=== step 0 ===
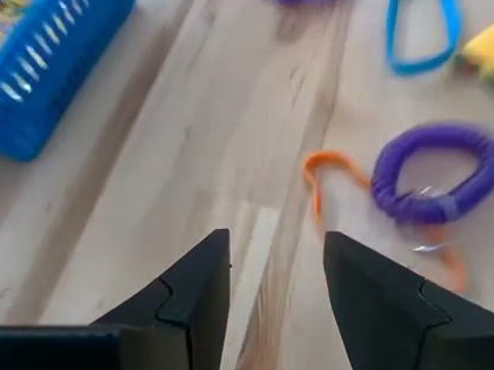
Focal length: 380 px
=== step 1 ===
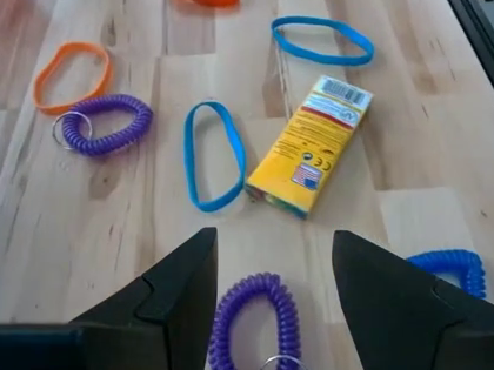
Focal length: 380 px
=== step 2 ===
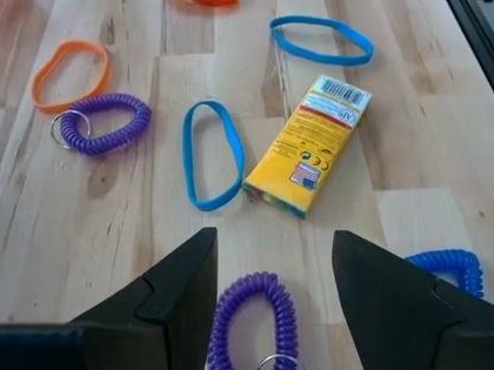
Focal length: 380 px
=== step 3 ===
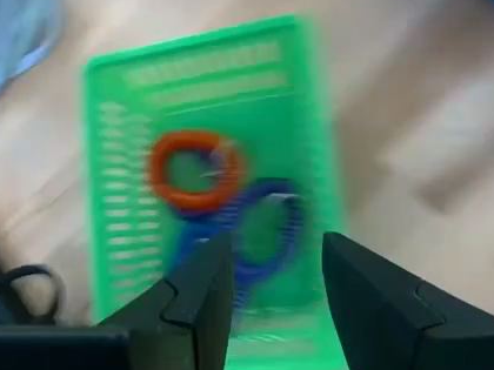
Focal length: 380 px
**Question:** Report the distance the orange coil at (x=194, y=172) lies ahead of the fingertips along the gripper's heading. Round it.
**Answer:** Roughly 0.12 m ahead of the tips.

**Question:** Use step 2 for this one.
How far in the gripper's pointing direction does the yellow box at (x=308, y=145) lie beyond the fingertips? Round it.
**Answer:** 0.11 m or so.

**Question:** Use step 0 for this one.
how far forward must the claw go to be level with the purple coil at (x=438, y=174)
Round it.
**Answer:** Around 0.06 m to go.

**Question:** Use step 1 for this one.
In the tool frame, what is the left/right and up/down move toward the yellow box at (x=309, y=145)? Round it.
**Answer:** Shift 0.03 m to the right and 0.00 m up.

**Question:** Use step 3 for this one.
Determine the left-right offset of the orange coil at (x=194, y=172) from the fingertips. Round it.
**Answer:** Estimate: 0.04 m to the left.

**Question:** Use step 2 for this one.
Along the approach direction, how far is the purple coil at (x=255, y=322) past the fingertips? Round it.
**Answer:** Around 0.05 m forward.

